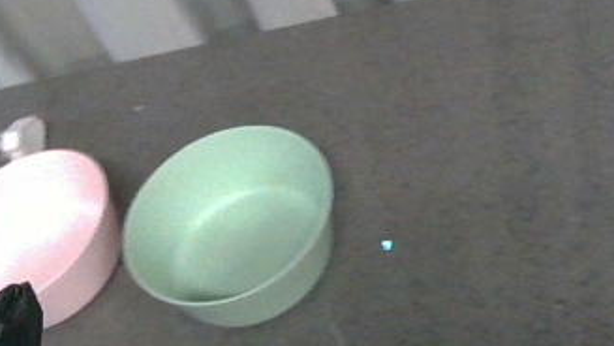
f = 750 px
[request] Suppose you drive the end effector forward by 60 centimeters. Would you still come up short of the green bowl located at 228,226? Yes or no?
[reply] No.
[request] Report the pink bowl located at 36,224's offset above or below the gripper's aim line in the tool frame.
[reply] Down: 22.9 centimeters.
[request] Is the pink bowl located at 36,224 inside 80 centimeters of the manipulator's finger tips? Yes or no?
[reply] Yes.
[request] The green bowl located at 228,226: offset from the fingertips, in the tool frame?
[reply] Left: 2.8 centimeters, down: 20.4 centimeters, forward: 28.4 centimeters.
